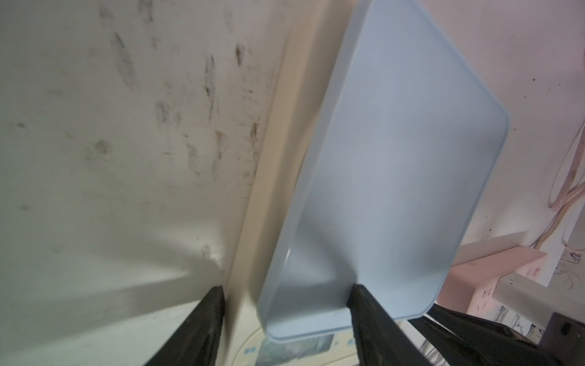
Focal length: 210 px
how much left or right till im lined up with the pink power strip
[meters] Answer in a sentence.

In the left-right direction, the pink power strip is displaced from the claw by 0.166 m right.

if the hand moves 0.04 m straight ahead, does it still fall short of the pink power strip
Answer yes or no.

yes

